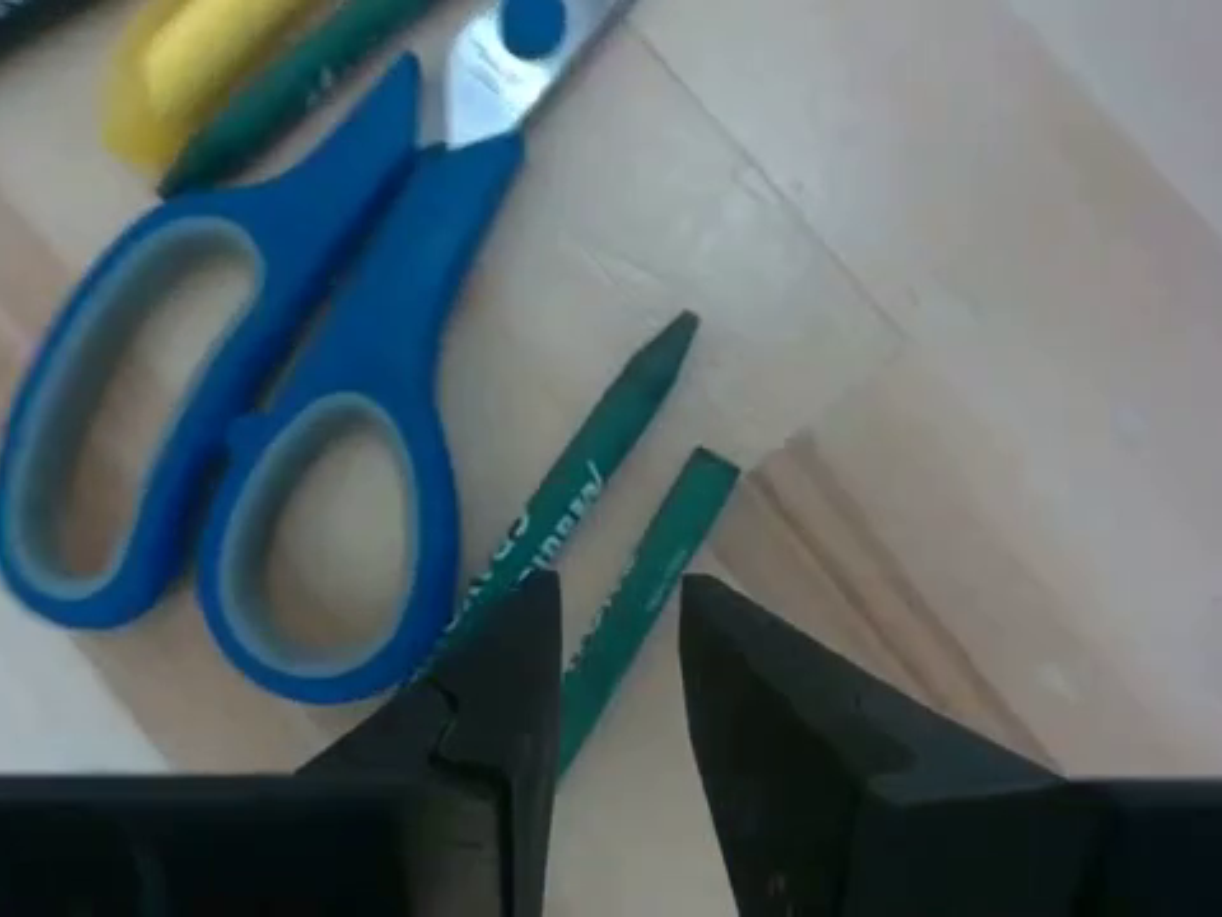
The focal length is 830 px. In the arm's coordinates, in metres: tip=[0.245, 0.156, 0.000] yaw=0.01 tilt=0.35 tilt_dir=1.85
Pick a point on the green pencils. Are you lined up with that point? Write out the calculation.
Green pencils: at (653, 566)
Spot straight below the gripper: (625, 587)
Gap right in the picture ≈ 0.004 m
Gap up in the picture ≈ 0.004 m
Picture right, in the arm's axes = (cos(yaw), sin(yaw)) = (cos(0.01), sin(0.01)) = (1.000, 0.010)
Picture up, in the arm's axes = (-sin(yaw), cos(yaw)) = (-0.010, 1.000)
Move = gap right · picture right + gap up · picture up = 0.004 · (1.000, 0.010) + 0.004 · (-0.010, 1.000) = (0.004, 0.004) m
Goal = tip + move = (0.245, 0.156) + (0.004, 0.004) = (0.249, 0.160) m
Distance to move = √(0.004² + 0.004²) = 0.006 m
Lined up (within 0.02 m)? 0.006 < 0.02, so yes
